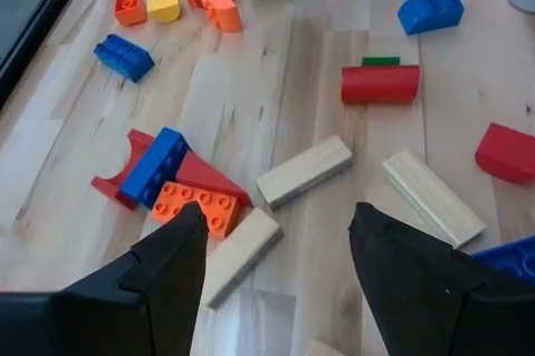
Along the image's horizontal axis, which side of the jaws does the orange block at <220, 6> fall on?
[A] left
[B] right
[A] left
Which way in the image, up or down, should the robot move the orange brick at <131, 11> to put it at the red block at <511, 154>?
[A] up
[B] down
[B] down
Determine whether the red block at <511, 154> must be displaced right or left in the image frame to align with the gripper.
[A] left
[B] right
[A] left
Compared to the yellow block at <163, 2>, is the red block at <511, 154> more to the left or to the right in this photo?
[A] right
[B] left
[A] right
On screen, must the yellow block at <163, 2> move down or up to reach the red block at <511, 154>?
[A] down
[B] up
[A] down
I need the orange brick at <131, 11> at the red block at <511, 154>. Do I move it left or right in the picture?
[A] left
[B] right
[B] right
